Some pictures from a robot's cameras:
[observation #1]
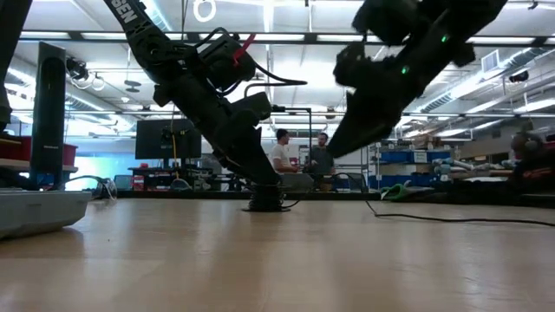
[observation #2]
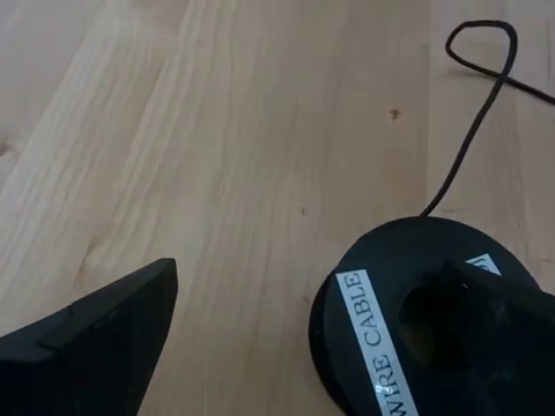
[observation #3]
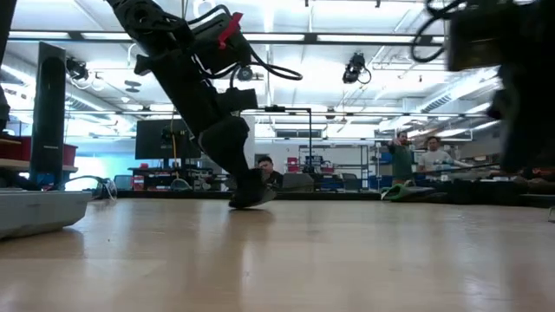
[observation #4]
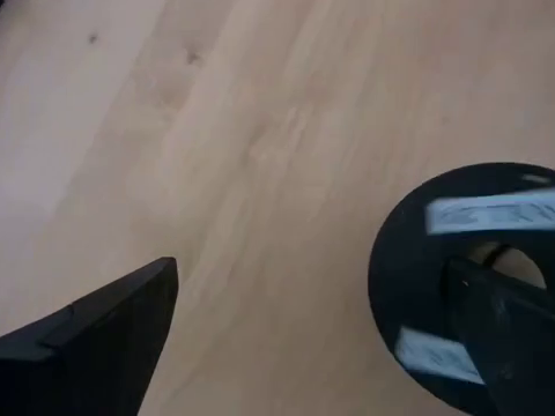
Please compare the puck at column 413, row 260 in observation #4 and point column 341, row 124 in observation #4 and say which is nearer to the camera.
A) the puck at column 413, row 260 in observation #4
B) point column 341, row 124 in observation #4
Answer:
A
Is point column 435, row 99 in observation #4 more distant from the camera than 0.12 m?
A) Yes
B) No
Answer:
A
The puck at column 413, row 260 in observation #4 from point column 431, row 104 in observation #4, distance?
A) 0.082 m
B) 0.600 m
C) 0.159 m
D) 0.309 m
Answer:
A
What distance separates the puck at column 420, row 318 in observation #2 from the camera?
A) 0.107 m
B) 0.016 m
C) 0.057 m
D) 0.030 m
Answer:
A
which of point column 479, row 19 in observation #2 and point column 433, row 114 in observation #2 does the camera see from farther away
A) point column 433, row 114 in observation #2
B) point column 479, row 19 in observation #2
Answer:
B
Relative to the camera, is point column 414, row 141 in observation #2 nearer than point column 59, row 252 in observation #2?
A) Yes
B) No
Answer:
B
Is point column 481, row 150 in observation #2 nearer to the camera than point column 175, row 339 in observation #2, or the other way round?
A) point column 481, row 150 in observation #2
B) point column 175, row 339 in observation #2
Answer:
B
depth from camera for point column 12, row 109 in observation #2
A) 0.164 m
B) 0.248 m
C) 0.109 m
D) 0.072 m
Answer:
A
